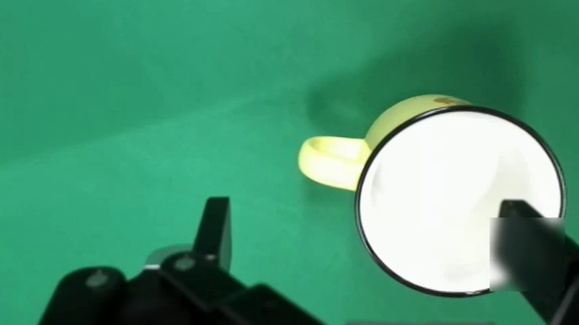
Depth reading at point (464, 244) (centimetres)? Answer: 23.6
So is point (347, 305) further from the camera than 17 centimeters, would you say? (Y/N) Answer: Y.
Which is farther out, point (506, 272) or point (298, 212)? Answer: point (298, 212)
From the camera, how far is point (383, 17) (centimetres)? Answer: 28.9
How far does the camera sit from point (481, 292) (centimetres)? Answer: 22.4
